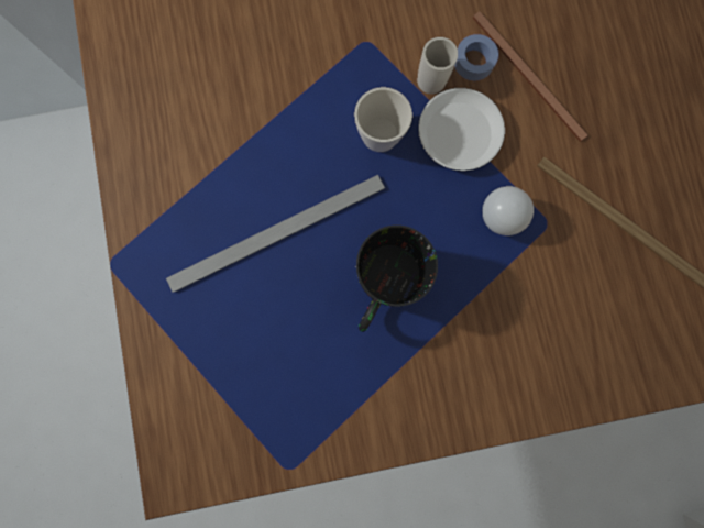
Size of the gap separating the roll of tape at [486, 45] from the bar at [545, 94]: 0.012m
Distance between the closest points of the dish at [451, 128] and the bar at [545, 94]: 0.065m
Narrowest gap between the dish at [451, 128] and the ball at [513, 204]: 0.036m
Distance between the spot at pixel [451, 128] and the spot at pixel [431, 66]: 0.083m
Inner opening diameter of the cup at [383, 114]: 0.060m
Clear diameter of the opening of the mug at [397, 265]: 0.080m
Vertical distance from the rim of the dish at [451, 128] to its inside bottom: 0.014m
